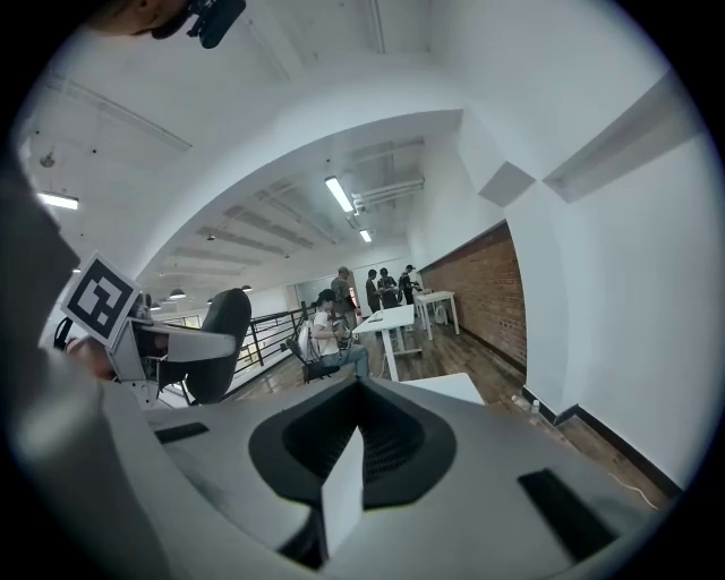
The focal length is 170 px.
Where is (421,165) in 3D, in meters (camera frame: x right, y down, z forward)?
(0.938, -1.963, 2.283)

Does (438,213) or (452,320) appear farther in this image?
(452,320)

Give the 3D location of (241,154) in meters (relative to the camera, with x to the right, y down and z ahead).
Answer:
(-0.937, -1.049, 0.951)

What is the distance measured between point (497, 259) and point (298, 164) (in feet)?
6.164

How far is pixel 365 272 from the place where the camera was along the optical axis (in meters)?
4.835

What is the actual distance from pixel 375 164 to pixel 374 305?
2617mm

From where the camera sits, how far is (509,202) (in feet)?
2.722

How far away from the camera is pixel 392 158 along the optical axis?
219.5cm

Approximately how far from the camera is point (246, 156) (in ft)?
3.097

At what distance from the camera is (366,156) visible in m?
2.046

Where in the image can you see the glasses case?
(230, 312)

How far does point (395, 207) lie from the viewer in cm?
389.8

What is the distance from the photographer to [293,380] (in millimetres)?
2250

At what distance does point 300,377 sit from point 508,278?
2830 mm

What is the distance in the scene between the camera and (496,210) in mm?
1060

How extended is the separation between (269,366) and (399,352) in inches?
94.35

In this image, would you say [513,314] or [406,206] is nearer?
[513,314]

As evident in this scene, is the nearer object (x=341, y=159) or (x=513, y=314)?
(x=513, y=314)
